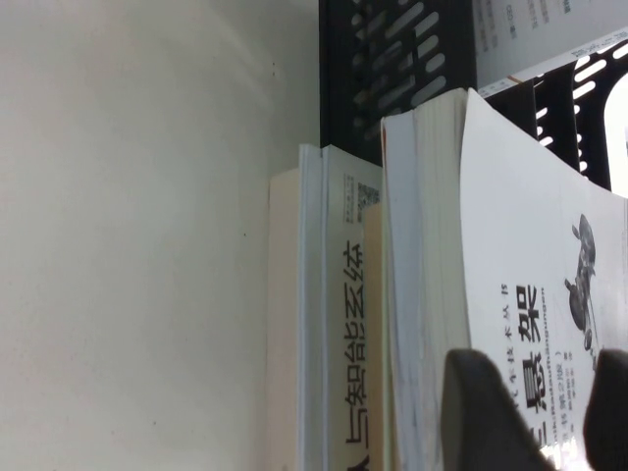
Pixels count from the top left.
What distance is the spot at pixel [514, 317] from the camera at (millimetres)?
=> 226
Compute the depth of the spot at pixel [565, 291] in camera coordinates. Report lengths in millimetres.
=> 273
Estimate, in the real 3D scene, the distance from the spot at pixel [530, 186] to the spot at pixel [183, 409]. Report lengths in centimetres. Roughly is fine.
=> 18
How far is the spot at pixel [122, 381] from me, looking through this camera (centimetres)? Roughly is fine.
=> 25
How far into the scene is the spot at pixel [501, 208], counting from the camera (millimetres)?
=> 228
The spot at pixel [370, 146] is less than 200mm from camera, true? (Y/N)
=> N
